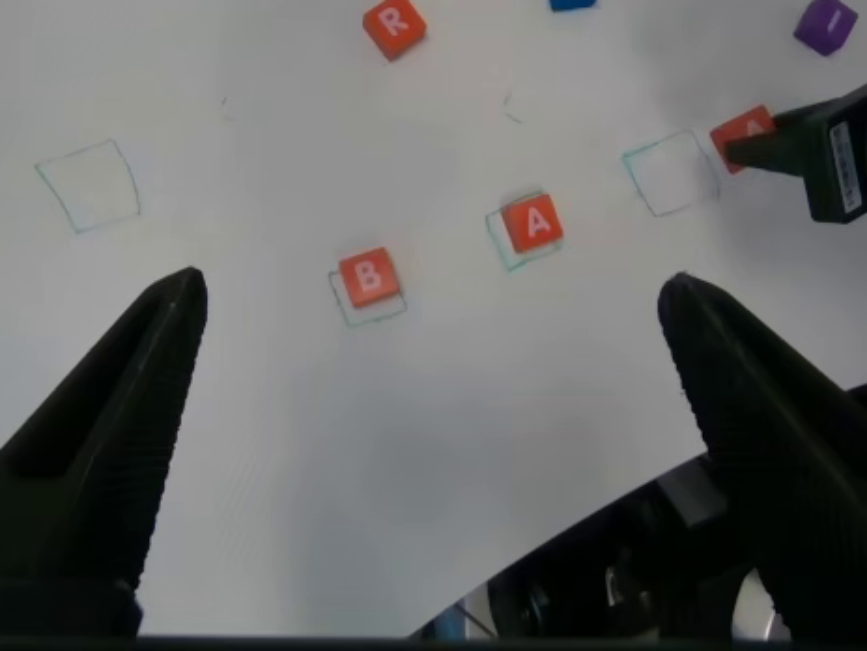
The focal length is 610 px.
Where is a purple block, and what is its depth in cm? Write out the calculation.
Position in the image: (830, 17)
Opposite edges: (805, 12), (847, 37)
Apparent span = √((847 - 805)² + (37 - 12)²) = 49 px
True span ≈ 3.4 cm
Distance = focal length · true span / apparent span = 610 · 3.4 / 49 = 42.3 cm
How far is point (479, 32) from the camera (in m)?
0.405
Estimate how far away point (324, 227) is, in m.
0.385
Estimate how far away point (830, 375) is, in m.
0.422
